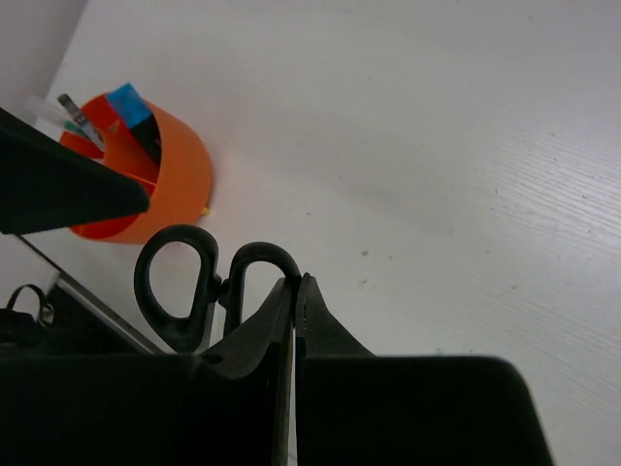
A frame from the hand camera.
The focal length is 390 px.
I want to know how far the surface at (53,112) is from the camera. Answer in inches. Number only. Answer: 12.9
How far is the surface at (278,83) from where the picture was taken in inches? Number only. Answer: 16.4
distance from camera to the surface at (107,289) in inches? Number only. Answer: 18.6
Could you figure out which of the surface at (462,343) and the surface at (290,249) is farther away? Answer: surface at (290,249)
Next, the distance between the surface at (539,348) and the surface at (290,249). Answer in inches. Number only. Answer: 9.2
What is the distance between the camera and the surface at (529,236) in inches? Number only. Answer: 12.4
